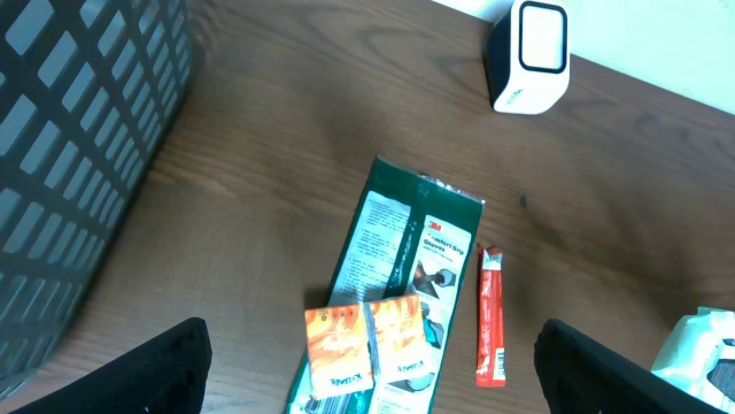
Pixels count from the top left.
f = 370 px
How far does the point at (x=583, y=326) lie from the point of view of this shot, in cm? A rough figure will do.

45

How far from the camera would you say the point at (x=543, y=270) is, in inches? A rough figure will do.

18

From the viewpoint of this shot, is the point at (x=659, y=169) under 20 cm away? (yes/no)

No

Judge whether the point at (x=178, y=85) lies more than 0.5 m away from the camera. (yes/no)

No

